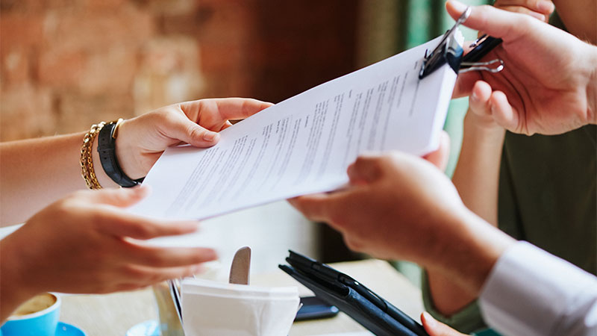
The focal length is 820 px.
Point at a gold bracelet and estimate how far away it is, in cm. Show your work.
Pixel: (89, 157)
Opposite edges: (88, 187), (92, 125)
Size in the image = √((92 - 88)² + (187 - 125)²) = 62 px
Physical size ≈ 6.0 cm
Distance from the camera = focal length × physical size / size in the image = 820 × 6.0 / 62 = 79.4 cm
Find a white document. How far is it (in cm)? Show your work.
Pixel: (306, 141)
Opposite edges: (131, 208), (454, 81)
Size in the image = √((454 - 131)² + (208 - 81)²) = 347 px
Physical size ≈ 26.4 cm
Distance from the camera = focal length × physical size / size in the image = 820 × 26.4 / 347 = 62.4 cm
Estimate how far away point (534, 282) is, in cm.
55.5
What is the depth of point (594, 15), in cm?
86.2
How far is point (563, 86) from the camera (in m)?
0.752
